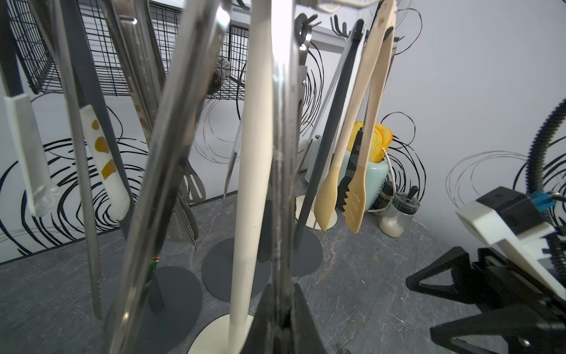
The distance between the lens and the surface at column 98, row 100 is 15 centimeters.
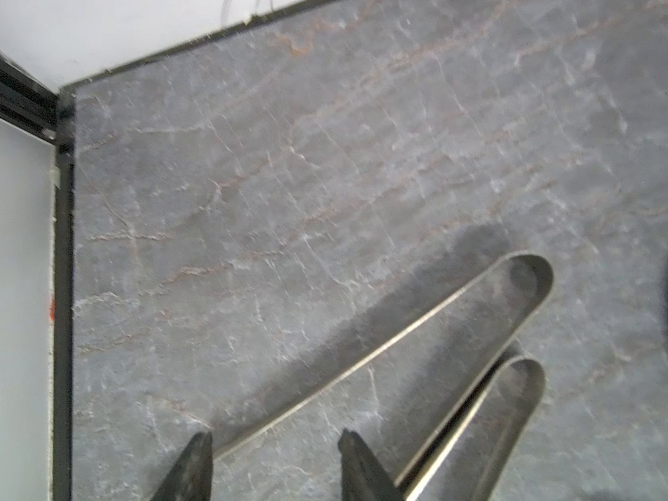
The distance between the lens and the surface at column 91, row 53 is 24 centimeters.
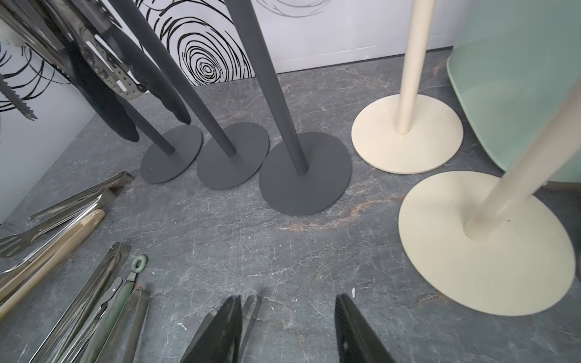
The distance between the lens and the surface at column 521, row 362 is 18 centimeters.
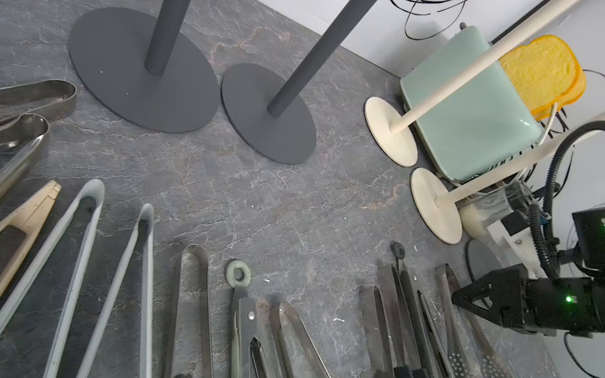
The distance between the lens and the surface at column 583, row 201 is 65 centimeters.
